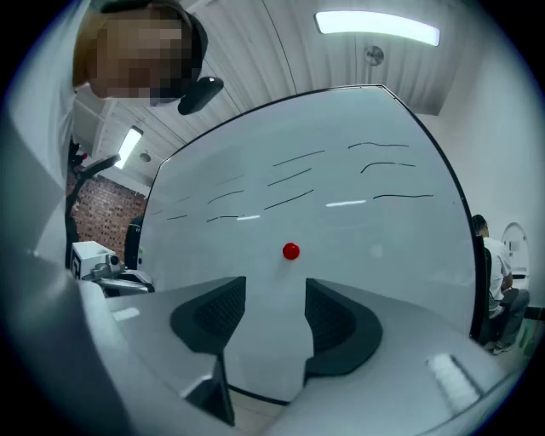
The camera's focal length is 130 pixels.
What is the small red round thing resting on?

It is on the whiteboard.

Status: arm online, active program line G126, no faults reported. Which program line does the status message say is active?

The active program line is G126.

Checking: how far is the red magnet located at [291, 251] from my camera right now (metres)? Round it. Format: JSON

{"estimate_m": 0.22}

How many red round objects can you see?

There is one red round object.

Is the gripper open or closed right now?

It is open.

